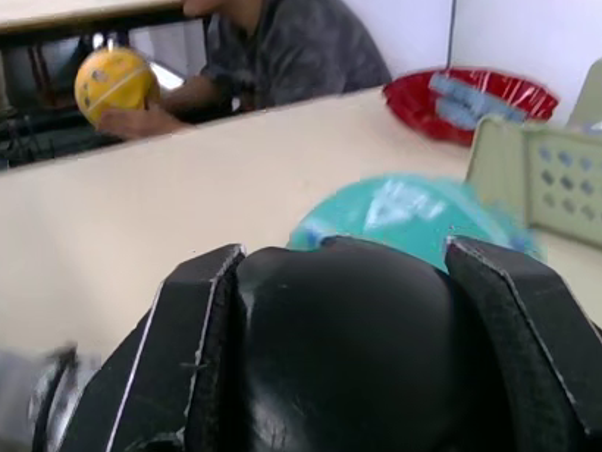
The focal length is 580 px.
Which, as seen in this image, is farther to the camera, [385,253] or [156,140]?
[156,140]

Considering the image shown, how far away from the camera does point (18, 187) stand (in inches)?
29.54

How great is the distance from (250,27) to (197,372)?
52.75 inches

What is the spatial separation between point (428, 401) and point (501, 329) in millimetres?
14

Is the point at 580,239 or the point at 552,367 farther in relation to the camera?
the point at 580,239

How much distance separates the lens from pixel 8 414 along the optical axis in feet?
1.025

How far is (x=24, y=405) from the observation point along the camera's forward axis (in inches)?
12.42

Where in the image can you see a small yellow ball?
[116, 82]

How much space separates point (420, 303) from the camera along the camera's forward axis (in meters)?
0.078

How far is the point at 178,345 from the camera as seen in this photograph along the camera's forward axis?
0.065 meters

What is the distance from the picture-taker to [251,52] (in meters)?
1.358

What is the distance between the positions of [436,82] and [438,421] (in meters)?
0.890

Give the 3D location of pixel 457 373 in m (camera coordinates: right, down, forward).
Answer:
(0.019, 0.018, 0.071)

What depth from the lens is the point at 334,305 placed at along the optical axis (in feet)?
0.248

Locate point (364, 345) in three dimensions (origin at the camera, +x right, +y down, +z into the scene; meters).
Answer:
(0.008, 0.015, 0.071)

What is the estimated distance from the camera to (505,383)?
2.81 inches

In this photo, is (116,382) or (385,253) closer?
(116,382)
